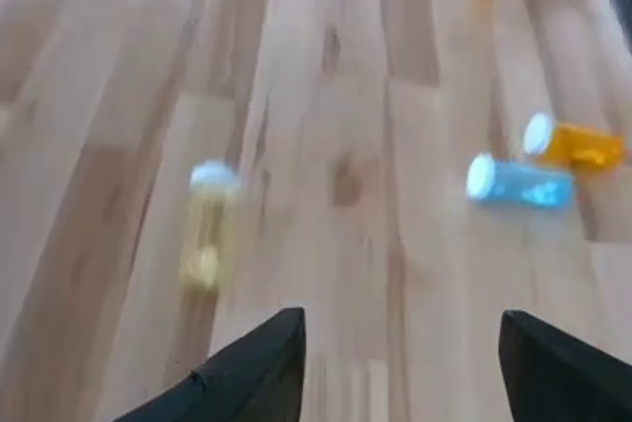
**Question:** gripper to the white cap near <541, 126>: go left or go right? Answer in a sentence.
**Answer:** To line up with the white cap near <541, 126>, the gripper must shift right.

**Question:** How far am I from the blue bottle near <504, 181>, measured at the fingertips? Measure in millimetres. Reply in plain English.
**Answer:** Straight-line range from the fingertips to the blue bottle near <504, 181>: 233 mm.

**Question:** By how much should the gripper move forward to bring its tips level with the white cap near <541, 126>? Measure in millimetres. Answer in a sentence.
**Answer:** In the gripper's forward direction, the gap from the tips to the white cap near <541, 126> measures 259 mm.

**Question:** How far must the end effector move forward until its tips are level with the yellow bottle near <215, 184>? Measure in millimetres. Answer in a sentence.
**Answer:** The axial distance from the jaws to the yellow bottle near <215, 184> is 175 mm.

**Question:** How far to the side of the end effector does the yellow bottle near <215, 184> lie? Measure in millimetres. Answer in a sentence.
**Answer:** Taken left-right from the claw, the yellow bottle near <215, 184> is located 89 mm to the left.

